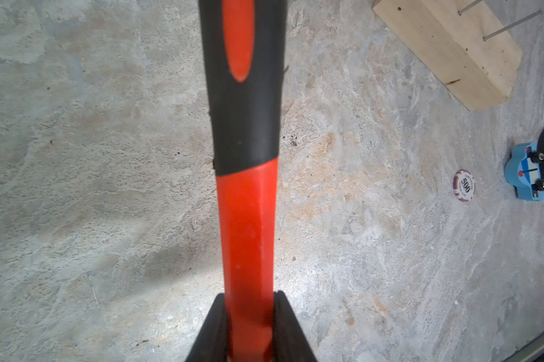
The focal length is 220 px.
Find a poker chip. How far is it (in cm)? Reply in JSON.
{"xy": [463, 186], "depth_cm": 29.1}
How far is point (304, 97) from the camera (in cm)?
22.6
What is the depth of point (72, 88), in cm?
16.5
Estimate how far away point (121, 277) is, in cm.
16.9
